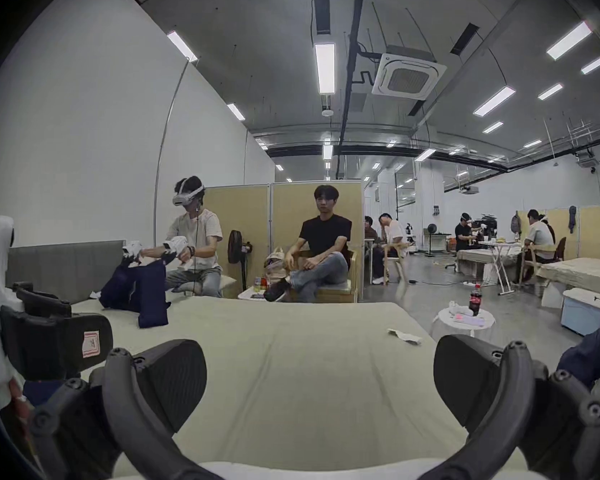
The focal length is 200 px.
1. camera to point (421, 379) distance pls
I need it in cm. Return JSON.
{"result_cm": 40.4}
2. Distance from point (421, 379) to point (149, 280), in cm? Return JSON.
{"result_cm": 115.2}
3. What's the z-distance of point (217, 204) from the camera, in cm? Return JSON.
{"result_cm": 220.7}
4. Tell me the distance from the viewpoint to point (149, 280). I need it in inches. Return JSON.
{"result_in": 32.0}
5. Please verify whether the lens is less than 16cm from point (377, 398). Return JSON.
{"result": false}
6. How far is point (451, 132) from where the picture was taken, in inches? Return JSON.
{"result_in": 234.4}
